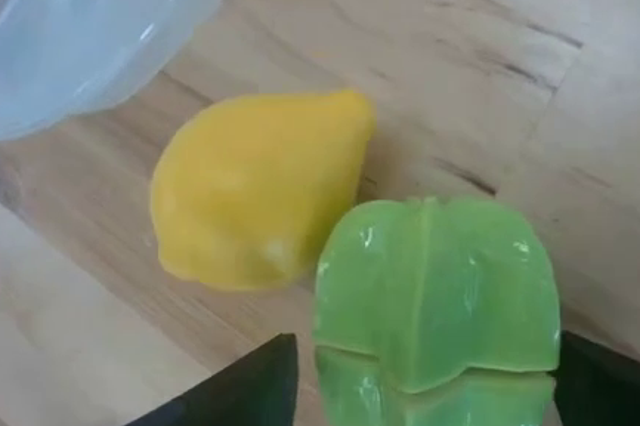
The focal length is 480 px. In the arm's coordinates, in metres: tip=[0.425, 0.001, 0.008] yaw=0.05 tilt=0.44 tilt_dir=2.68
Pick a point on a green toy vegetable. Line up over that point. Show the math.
Green toy vegetable: at (438, 321)
Where the gripper would land: (426, 348)
Gap right in the picture: about 0.009 m
Gap up in the picture: about 0.013 m
Picture right, in the arm's axes = (cos(yaw), sin(yaw)) = (cos(0.05), sin(0.05)) = (0.999, 0.050)
Picture up, in the arm's axes = (-sin(yaw), cos(yaw)) = (-0.050, 0.999)
Move = gap right * picture right + gap up * picture up = 0.009 * (0.999, 0.050) + 0.013 * (-0.050, 0.999) = (0.008, 0.013) m
Target = tip + move = (0.425, 0.001) + (0.008, 0.013) = (0.433, 0.014) m
Distance to move = sqrt(0.008^2 + 0.013^2) = 0.015 m
Lined up to begin with (within 0.02 m)? 0.015 < 0.02, so yes
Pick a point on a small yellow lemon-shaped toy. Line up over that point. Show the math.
Small yellow lemon-shaped toy: at (256, 173)
Where the gripper would land: (426, 348)
Gap right in the picture: about -0.031 m
Gap up in the picture: about 0.039 m
Picture right, in the arm's axes = (cos(yaw), sin(yaw)) = (cos(0.05), sin(0.05)) = (0.999, 0.050)
Picture up, in the arm's axes = (-sin(yaw), cos(yaw)) = (-0.050, 0.999)
Move = gap right * picture right + gap up * picture up = -0.031 * (0.999, 0.050) + 0.039 * (-0.050, 0.999) = (-0.033, 0.037) m
Target = tip + move = (0.425, 0.001) + (-0.033, 0.037) = (0.392, 0.038) m
Distance to move = sqrt((-0.033)^2 + 0.037^2) = 0.050 m
Lined up to begin with (within 0.02 m)? 0.050 >= 0.02, so no
